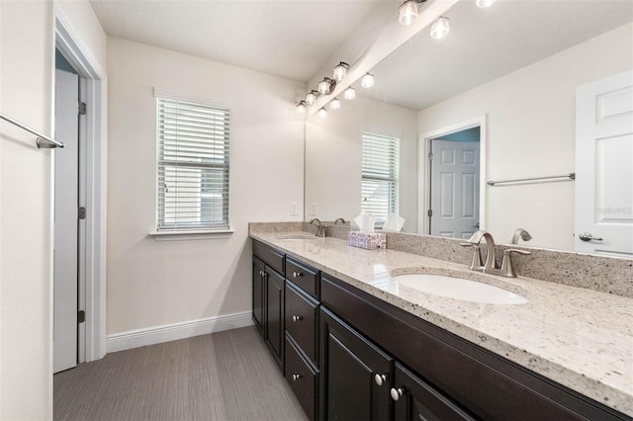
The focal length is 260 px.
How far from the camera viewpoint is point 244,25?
1.96 m

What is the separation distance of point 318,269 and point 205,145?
1.78 metres

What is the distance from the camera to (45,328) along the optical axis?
117 centimetres

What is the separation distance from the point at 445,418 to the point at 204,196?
7.59 ft

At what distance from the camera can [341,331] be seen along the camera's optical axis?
1056 mm

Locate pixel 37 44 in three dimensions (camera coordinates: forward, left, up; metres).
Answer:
(1.11, 1.17, 0.69)

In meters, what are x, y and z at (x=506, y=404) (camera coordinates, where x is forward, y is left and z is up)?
(0.51, -0.37, -0.37)

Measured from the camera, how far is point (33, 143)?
3.58ft

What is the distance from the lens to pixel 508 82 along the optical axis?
3.49ft

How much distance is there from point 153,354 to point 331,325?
176cm

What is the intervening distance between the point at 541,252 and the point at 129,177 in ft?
8.68

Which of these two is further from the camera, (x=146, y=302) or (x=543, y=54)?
(x=146, y=302)

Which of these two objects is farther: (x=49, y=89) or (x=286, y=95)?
(x=286, y=95)

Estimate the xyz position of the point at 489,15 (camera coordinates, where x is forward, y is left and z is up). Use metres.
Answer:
(1.14, -0.75, 0.84)

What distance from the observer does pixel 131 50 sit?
2.15 m

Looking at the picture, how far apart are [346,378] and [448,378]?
1.63ft

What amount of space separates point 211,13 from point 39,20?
3.33 ft

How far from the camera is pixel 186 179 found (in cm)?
235

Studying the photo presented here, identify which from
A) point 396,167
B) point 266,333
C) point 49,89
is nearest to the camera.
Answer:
point 49,89

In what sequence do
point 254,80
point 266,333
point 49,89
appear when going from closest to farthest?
point 49,89 → point 266,333 → point 254,80

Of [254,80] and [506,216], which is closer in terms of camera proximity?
[506,216]

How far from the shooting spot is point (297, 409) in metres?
1.50

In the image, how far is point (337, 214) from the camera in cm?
234
